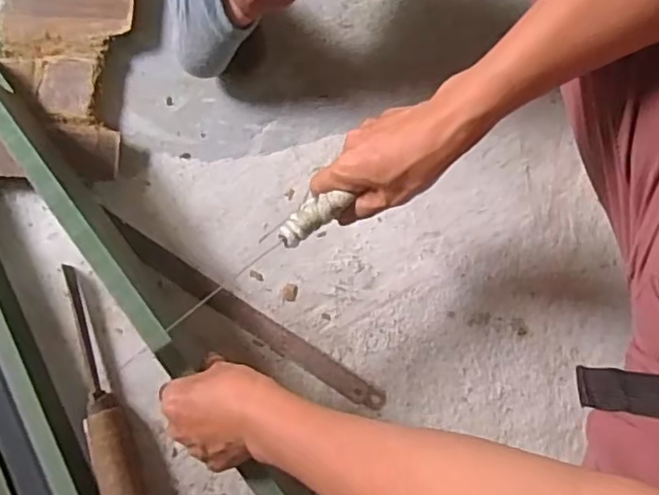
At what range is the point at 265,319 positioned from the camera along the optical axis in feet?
1.869

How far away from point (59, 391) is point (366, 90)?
39.9cm

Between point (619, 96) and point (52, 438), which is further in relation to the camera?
point (52, 438)

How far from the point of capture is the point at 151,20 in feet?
1.997

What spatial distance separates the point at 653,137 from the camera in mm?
371

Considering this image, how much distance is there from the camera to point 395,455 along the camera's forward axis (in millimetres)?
312

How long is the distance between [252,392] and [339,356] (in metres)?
0.169

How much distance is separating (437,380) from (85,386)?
0.310 meters

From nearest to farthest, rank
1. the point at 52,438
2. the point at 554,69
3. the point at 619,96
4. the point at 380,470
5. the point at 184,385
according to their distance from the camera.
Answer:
the point at 380,470, the point at 554,69, the point at 619,96, the point at 184,385, the point at 52,438

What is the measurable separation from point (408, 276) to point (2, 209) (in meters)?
0.387

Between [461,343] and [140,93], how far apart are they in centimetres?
38.9

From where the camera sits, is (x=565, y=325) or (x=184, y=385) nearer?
(x=184, y=385)

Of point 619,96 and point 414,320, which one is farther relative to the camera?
point 414,320

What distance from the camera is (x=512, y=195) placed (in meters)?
0.593

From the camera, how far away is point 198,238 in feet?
1.898

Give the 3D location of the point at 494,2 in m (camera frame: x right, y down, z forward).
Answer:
(0.167, -0.250, 0.618)

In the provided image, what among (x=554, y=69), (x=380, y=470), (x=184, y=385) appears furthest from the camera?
(x=184, y=385)

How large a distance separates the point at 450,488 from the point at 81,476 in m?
0.390

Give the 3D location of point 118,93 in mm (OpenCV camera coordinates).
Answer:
(-212, -154, 606)

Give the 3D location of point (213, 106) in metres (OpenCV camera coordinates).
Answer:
(-0.114, -0.138, 0.596)

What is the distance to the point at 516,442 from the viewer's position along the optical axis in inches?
22.05

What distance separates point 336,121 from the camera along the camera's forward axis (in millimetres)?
599

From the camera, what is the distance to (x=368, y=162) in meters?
0.417
